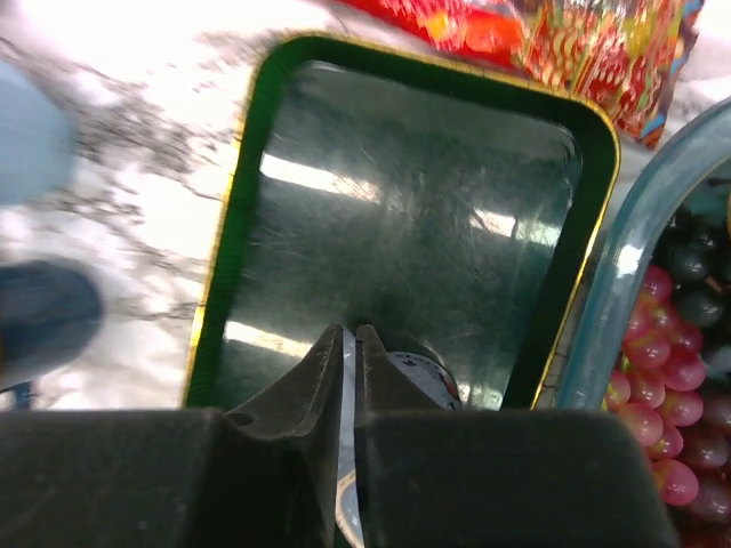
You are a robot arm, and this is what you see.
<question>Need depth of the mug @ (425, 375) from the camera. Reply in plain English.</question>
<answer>The mug @ (425, 375) sits about 8.9in away.</answer>
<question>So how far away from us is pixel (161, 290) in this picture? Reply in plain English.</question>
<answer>10.4in, roughly.</answer>
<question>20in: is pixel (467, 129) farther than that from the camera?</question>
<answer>No.</answer>
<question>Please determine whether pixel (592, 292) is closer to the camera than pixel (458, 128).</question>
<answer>Yes.</answer>
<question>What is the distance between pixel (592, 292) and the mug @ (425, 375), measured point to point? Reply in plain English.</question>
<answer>Looks like 3.7in.</answer>
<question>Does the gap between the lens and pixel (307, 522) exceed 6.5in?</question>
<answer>No.</answer>
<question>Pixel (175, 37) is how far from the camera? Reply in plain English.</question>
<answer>Roughly 9.5in from the viewpoint.</answer>
